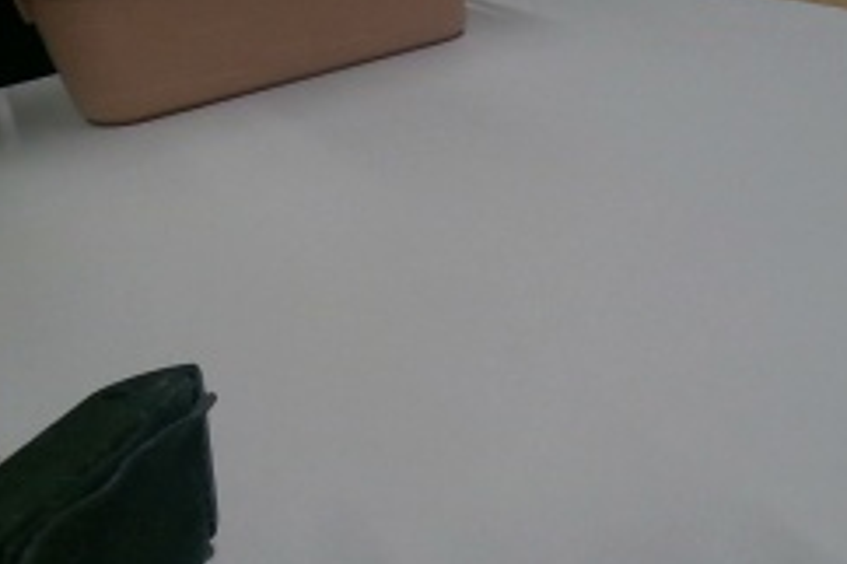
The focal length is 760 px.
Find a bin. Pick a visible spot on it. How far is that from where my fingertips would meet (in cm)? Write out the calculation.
Where the fingertips would meet: pixel (545, 390), depth ≈ 11.2 cm
Bin: pixel (232, 8), depth ≈ 40.5 cm
Forward = object depth - fingertip depth = 40.5 - 11.2 = 29.3 cm
Right of the fingertips ≈ -14.4 cm
Down from the fingertips ≈ -18.7 cm
Straight-line distance = sqrt(forward^2 + right^2 + down^2) = sqrt(29.3^2 + (-14.4)^2 + (-18.7)^2) = 37.6 cm
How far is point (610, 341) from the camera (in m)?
0.226
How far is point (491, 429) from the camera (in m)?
0.201
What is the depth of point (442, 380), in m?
0.220
